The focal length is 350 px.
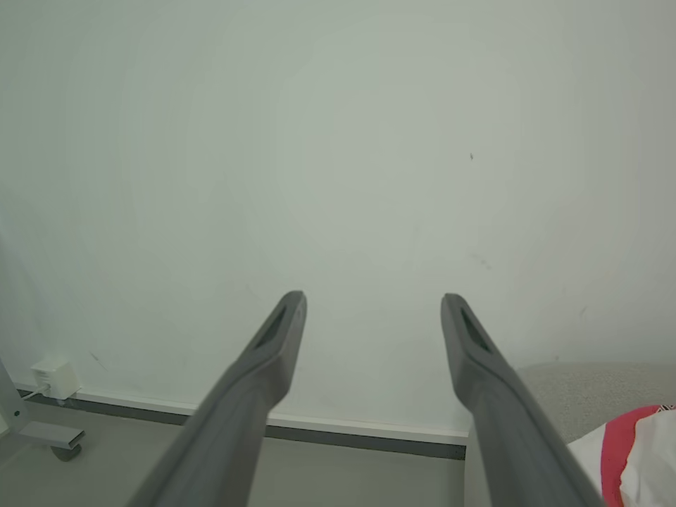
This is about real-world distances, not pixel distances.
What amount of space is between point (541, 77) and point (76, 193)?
848mm

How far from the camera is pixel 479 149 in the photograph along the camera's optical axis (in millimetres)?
486

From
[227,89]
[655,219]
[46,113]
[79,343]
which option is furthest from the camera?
[79,343]

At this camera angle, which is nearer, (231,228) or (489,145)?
(489,145)

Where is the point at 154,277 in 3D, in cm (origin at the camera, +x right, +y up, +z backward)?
(-37.8, -5.2, -74.3)

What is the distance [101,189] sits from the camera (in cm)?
71.2

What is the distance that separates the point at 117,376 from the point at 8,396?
214mm

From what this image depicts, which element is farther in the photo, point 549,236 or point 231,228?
point 231,228

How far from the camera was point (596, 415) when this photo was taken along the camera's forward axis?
30.4cm

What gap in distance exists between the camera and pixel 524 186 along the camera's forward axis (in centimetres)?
48.0

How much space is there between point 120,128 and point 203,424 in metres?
0.738

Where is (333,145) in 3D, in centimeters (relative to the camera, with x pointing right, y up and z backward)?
(-0.8, 16.7, -55.0)

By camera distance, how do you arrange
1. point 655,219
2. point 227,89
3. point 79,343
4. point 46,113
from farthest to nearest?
point 79,343 > point 46,113 > point 227,89 > point 655,219

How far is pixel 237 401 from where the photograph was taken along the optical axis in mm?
70

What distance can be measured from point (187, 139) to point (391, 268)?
410 millimetres

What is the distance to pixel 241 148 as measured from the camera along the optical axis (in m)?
0.599

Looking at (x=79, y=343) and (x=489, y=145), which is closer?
(x=489, y=145)

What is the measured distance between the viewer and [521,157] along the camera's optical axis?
47.1cm

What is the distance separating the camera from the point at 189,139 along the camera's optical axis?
2.046ft

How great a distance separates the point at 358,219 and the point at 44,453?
945 mm

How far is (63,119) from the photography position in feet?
2.264

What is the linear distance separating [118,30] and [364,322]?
2.070 feet

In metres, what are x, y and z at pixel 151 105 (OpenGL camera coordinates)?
(-0.313, 0.249, -0.626)
